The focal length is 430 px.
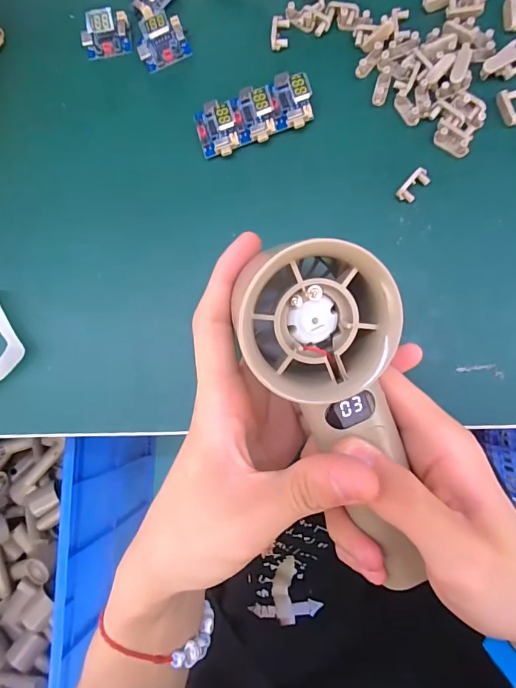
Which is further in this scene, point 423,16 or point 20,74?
point 20,74

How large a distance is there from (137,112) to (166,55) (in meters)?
0.04

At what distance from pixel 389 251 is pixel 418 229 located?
0.062 ft

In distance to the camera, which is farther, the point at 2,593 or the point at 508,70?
the point at 2,593

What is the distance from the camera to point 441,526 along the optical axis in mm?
155

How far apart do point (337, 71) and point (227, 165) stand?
0.08 m

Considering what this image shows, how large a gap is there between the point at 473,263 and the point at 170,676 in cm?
28.6

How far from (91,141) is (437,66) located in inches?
8.03

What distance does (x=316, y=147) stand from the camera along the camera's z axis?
245 mm

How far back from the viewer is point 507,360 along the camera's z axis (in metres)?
0.22

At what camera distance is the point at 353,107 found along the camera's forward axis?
0.24 m

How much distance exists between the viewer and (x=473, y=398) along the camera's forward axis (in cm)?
21.7

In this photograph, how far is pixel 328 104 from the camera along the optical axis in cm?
24.4

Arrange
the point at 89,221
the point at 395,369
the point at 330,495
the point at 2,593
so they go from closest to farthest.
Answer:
the point at 330,495, the point at 395,369, the point at 89,221, the point at 2,593

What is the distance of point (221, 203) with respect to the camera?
254 millimetres

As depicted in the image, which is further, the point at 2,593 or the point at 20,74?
the point at 2,593

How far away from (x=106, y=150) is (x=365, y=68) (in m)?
0.16

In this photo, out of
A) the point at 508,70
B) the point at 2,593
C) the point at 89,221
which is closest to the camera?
the point at 508,70

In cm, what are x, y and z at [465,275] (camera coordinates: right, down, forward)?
(11.0, -3.7, 22.9)

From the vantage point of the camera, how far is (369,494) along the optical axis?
154 millimetres

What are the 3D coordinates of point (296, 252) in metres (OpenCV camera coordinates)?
(0.013, -0.031, 0.146)

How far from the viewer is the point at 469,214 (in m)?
0.23

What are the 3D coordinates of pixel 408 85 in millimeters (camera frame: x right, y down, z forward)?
(82, -141, 234)
